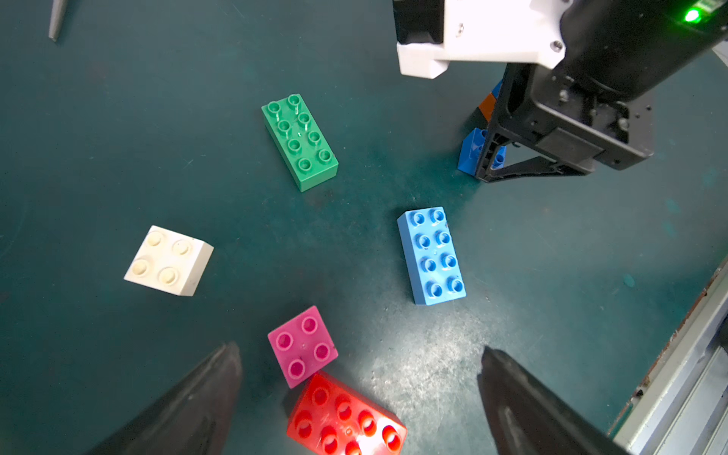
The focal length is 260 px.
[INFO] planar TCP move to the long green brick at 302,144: 43mm to the left and 51mm up
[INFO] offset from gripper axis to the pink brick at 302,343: 35mm to the left and 38mm down
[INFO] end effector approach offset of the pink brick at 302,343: 40mm
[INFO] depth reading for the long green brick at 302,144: 185mm
